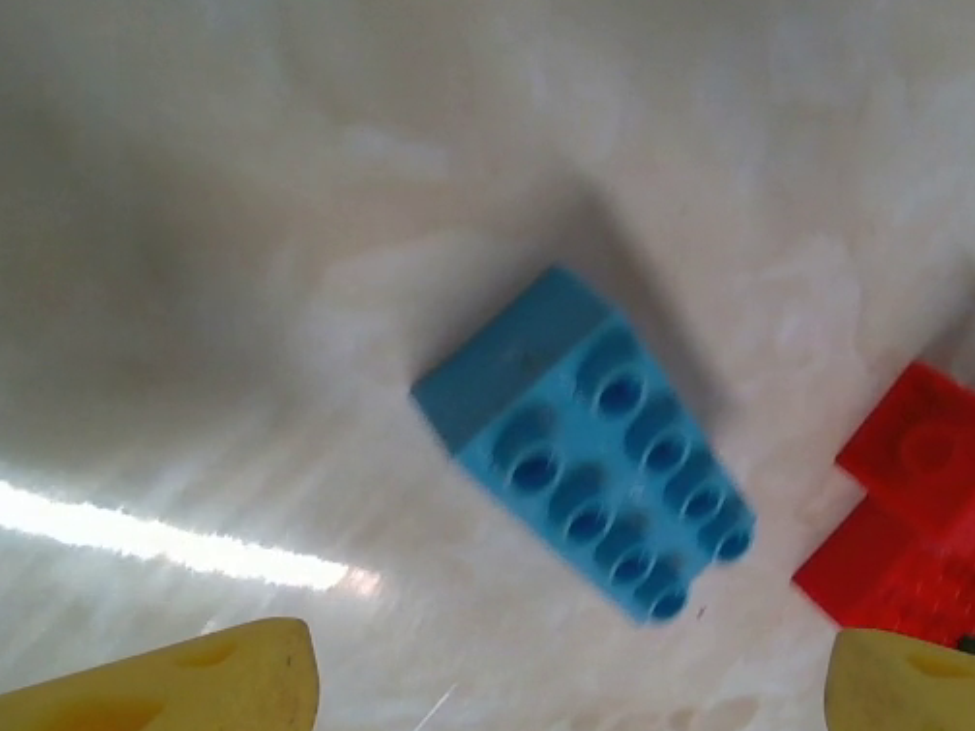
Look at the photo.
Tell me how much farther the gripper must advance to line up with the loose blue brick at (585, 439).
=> Approx. 0.029 metres
